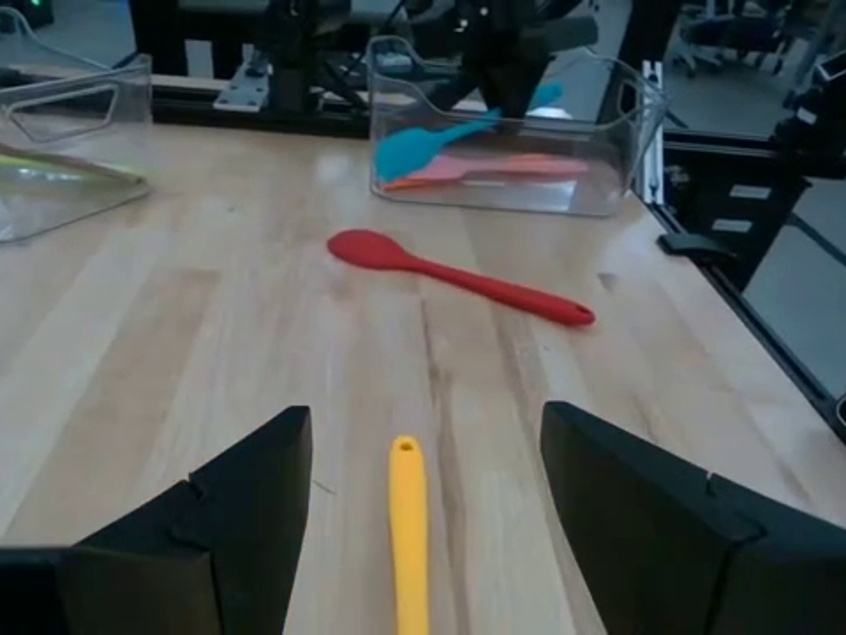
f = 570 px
Forward distance along the gripper's axis, fingertips to the yellow spatula at [408, 540]?
a: 5.9 centimeters
b: 3.6 centimeters
c: 2.2 centimeters
d: 9.6 centimeters
d
Do the fingers need to come up or go down in the wrist cam's view to aim at the yellow spatula at [408, 540]?
a: up
b: down
b
